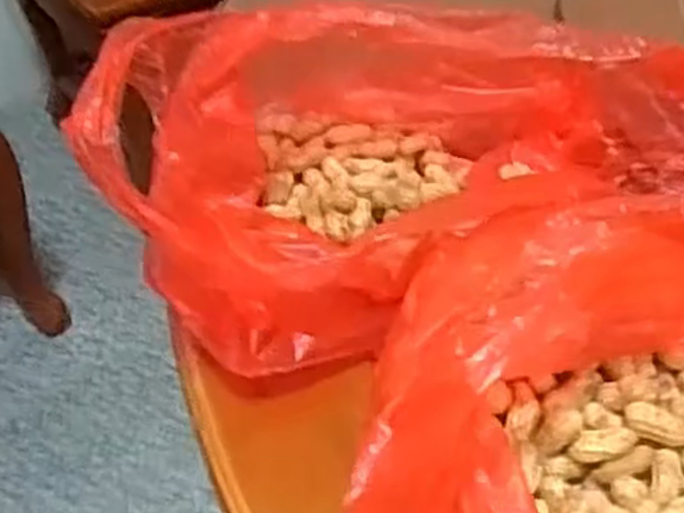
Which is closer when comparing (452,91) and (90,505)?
(452,91)

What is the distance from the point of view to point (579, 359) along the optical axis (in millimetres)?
387

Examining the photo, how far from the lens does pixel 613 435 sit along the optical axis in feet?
1.242

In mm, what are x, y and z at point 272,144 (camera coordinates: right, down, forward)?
(-43, -69, 618)

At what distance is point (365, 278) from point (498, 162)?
0.373ft

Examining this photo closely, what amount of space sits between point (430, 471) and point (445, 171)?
0.260 meters

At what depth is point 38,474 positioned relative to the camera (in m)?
1.374

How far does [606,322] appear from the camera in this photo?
38.3cm

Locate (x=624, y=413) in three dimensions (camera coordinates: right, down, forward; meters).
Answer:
(0.111, 0.062, 0.382)

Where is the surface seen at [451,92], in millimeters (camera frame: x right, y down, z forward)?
(64, -97, 580)

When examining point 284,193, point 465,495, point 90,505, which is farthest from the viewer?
point 90,505

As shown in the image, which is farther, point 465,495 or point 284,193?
point 284,193

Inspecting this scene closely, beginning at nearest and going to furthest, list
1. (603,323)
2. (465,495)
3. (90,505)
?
(465,495), (603,323), (90,505)

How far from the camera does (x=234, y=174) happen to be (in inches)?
23.19

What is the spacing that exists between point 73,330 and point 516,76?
1.155m

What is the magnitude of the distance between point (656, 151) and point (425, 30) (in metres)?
0.145

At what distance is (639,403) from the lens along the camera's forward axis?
37.7cm

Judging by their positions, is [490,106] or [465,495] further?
[490,106]

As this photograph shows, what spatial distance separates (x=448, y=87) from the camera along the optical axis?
57.8 cm

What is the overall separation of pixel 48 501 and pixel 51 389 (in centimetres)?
21.0

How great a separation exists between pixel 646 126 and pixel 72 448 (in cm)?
109.0

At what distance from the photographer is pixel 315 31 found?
505 millimetres

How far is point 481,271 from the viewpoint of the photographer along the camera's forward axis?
1.365ft
